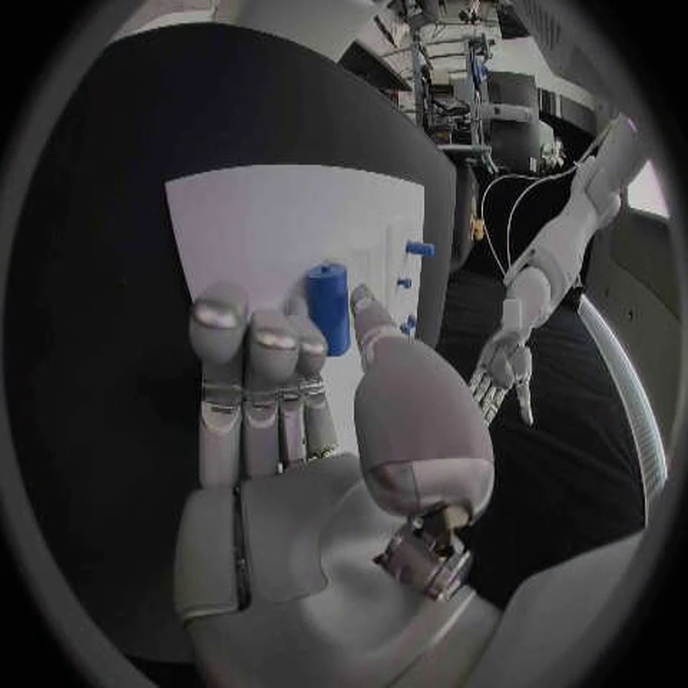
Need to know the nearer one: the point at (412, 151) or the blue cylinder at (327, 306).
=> blue cylinder at (327, 306)
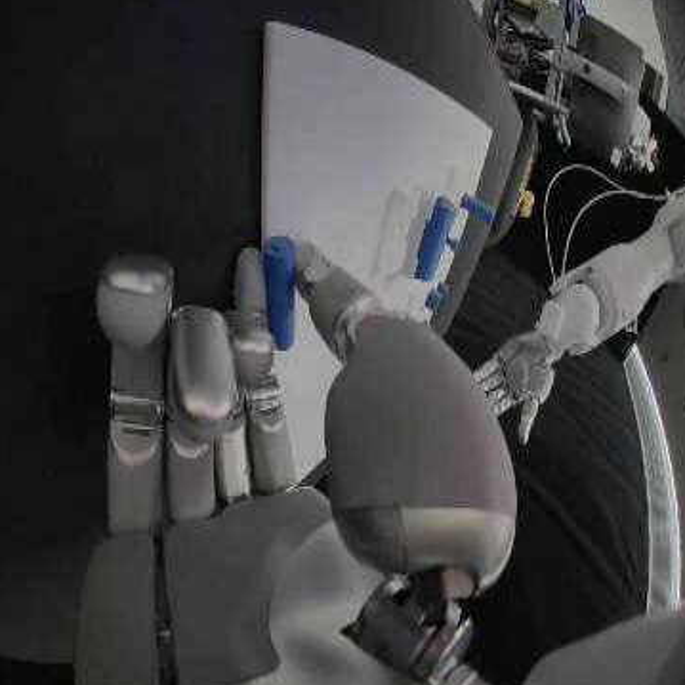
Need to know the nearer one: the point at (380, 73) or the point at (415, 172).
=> point at (380, 73)
